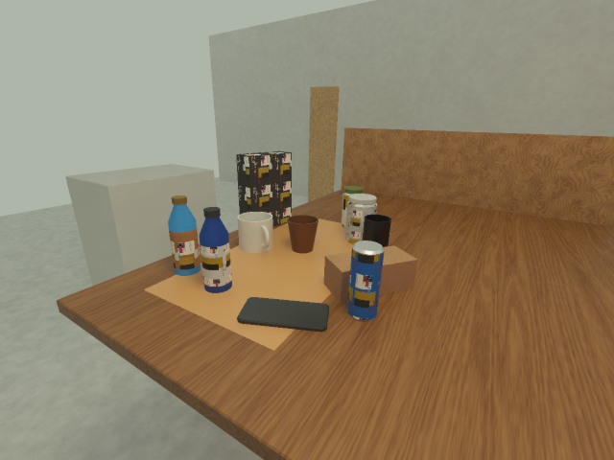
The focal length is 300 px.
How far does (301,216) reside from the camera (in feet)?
2.729

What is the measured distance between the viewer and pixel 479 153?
4.004ft

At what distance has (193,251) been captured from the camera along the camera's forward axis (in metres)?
0.664

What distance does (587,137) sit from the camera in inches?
40.97

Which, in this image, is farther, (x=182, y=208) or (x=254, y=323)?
(x=182, y=208)

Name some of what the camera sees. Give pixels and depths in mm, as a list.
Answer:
- jar (357,214): 827 mm
- can (365,280): 500 mm
- bottle (183,238): 642 mm
- box (266,184): 923 mm

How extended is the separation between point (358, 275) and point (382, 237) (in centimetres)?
27.1

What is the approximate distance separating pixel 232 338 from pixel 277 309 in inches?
3.79

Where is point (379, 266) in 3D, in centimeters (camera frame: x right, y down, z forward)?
(11.8, 6.0, 49.8)

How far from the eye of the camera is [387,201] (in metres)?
1.339

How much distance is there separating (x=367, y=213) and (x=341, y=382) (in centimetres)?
50.0

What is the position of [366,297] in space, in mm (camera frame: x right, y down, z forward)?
(101, 113, 511)

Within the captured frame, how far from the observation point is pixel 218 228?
1.883ft

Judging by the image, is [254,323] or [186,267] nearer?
[254,323]

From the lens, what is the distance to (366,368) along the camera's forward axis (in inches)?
16.94

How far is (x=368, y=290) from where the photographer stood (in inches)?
19.93

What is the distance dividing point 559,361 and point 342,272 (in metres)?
0.347

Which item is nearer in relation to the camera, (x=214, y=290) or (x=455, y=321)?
(x=455, y=321)
